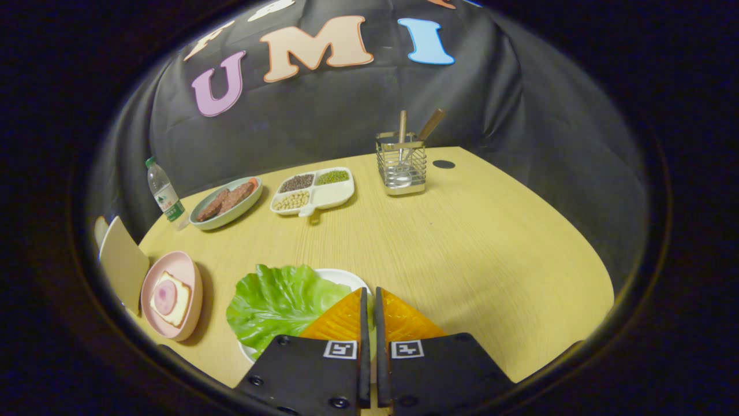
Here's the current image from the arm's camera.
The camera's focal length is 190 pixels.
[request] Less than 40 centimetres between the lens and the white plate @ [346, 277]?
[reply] Yes.
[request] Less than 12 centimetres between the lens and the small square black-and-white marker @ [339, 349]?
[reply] Yes.
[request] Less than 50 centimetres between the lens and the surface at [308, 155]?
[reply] No.
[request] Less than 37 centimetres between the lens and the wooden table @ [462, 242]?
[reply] Yes.
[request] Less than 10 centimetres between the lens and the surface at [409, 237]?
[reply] No.
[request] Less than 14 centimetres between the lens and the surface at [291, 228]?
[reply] No.
